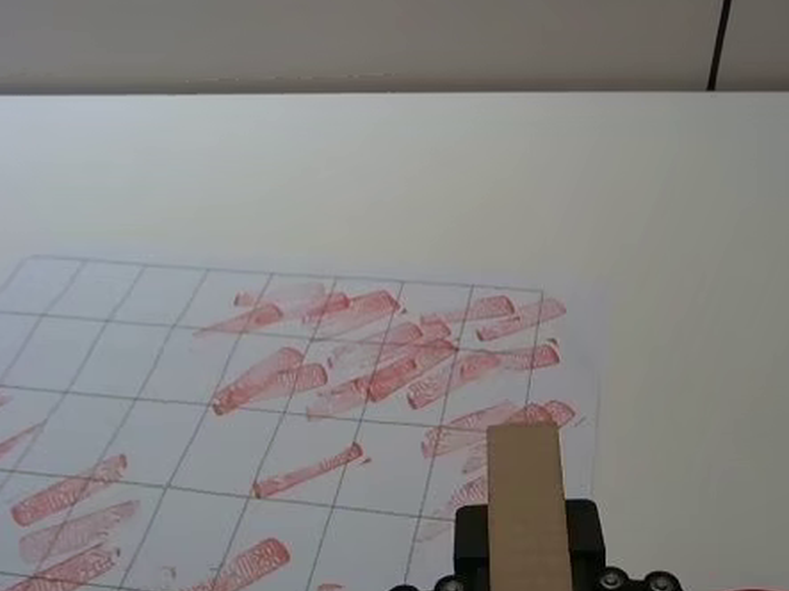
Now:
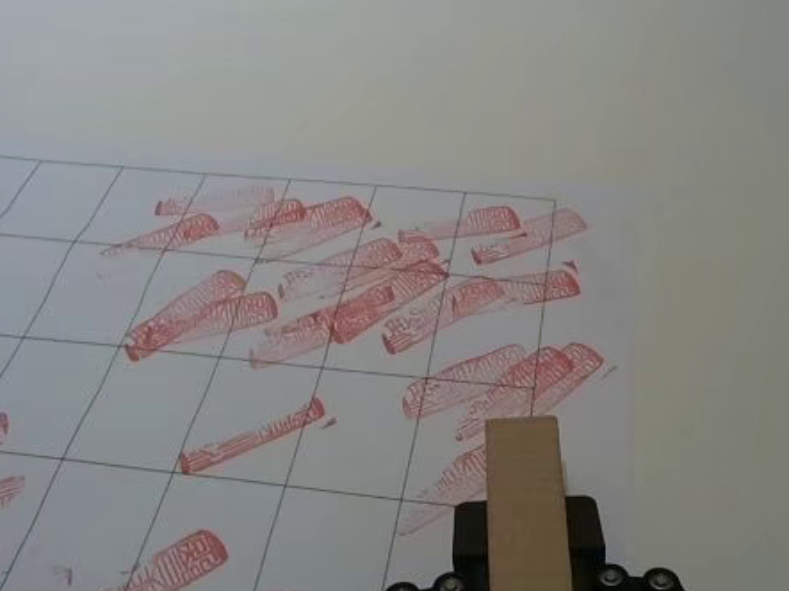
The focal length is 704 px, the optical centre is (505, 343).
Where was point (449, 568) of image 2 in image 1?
[450, 571]
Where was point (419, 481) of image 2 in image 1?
[433, 503]
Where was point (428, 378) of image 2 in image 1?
[441, 427]
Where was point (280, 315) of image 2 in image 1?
[329, 381]
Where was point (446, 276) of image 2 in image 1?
[456, 350]
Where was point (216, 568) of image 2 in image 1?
[281, 566]
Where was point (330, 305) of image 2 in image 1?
[367, 373]
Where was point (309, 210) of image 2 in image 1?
[351, 301]
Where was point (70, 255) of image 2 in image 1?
[170, 337]
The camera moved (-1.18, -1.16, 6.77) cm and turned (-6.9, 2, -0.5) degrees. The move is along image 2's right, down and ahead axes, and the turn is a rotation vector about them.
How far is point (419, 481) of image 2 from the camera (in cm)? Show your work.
In image 1: (433, 503)
Lens distortion: small
Corrected for the turn = (433, 503) rotated by (6.9, -2, 0.5) degrees = (409, 416)
Disparity in y = 416 − 481 = -65 px
Pixels from centre = 416 − 343 = 73 px
Depth = (focal length × move down − pixels from centre × move ahead) ÷ disparity = (704 × (-1.16) − 73 × 6.77) ÷ (-65) = (-816.64 − 494.21) ÷ (-65) = -1310.85 ÷ (-65) = 20.2 cm
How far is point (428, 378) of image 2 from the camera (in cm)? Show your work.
In image 1: (441, 427)
Lens distortion: small
Corrected for the turn = (441, 427) rotated by (6.9, -2, 0.5) degrees = (416, 341)
Disparity in y = 341 − 378 = -37 px
Pixels from centre = 341 − 343 = -2 px
Depth = (focal length × move down − pixels from centre × move ahead) ÷ disparity = (704 × (-1.16) − (-2) × 6.77) ÷ (-37) = (-816.64 − (-13.54)) ÷ (-37) = -803.1 ÷ (-37) = 21.7 cm
